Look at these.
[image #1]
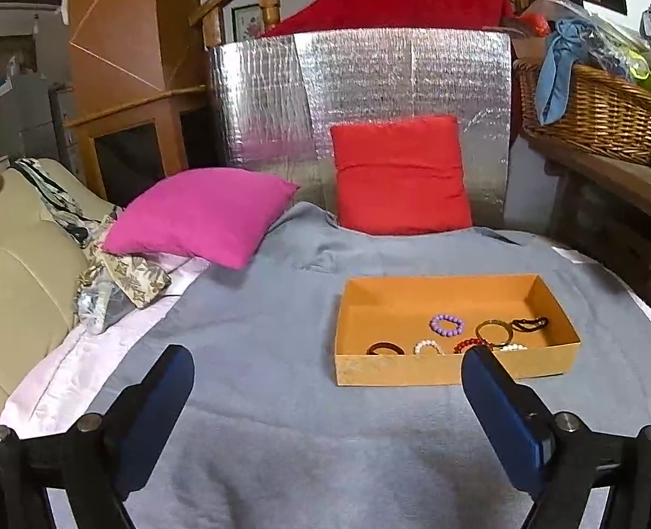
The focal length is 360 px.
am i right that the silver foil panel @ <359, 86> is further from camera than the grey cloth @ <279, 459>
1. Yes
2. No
1.
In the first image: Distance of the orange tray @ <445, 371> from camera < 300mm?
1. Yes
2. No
2.
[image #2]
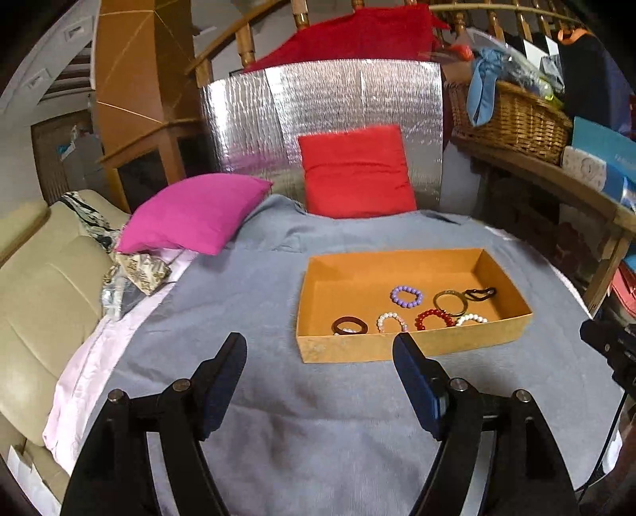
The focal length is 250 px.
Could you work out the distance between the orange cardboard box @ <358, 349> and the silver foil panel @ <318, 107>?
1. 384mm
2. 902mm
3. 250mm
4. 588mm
2.
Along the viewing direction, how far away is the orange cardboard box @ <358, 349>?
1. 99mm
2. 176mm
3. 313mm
3.
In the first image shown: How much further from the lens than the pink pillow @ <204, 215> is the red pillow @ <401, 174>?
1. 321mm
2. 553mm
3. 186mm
1.
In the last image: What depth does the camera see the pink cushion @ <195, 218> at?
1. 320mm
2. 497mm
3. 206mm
2.
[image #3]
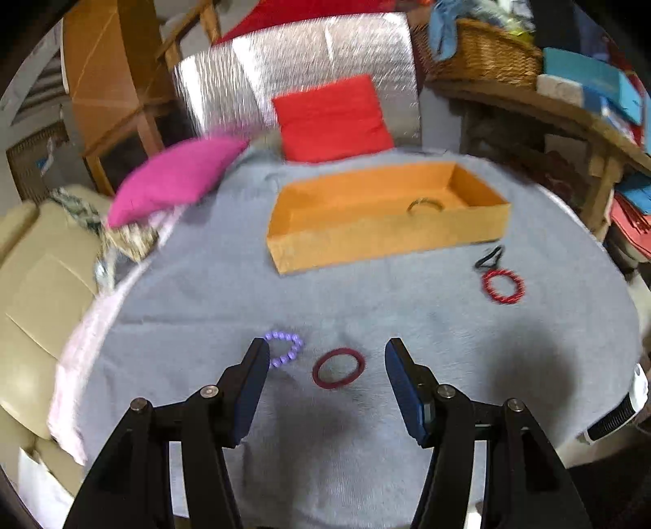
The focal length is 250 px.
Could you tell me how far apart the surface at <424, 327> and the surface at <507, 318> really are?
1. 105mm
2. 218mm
1.
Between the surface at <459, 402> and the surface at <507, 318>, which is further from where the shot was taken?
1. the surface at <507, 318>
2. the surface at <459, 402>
1.
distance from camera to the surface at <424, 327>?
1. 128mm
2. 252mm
2.
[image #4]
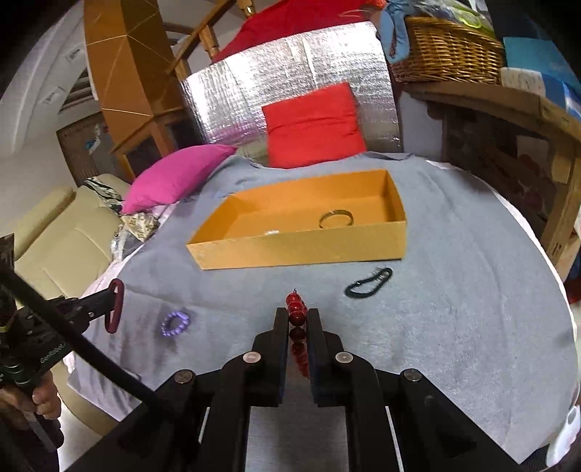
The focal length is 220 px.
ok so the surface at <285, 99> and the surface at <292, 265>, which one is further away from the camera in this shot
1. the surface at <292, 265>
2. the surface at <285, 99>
2.
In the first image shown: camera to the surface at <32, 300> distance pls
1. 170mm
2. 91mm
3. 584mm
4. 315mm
3.
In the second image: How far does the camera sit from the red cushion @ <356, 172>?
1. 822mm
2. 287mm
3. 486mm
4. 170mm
1.
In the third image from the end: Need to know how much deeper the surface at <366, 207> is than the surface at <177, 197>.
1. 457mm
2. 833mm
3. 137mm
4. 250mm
4.
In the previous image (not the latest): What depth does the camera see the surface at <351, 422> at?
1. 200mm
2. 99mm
1.
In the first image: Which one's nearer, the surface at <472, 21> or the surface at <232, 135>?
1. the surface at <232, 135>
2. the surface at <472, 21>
2.
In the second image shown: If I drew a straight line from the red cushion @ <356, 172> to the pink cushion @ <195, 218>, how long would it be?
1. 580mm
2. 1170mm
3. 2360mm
1.
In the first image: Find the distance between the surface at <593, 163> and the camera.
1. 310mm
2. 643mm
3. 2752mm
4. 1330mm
2.
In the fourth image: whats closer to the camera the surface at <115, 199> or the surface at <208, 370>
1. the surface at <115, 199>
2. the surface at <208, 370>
2.
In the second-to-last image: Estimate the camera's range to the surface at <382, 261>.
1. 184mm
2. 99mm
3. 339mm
3.
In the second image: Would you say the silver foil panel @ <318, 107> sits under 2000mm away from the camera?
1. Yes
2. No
1.
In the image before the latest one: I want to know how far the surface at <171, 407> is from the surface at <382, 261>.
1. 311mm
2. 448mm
1.
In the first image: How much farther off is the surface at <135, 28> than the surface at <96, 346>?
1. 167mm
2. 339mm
1.
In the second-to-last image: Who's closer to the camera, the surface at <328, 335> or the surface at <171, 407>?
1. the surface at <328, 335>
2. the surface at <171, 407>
2.
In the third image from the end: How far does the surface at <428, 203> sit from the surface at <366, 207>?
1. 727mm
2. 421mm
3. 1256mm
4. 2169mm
2.
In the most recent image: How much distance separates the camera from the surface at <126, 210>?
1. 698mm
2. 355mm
1.
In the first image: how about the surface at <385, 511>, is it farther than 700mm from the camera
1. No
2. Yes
1.
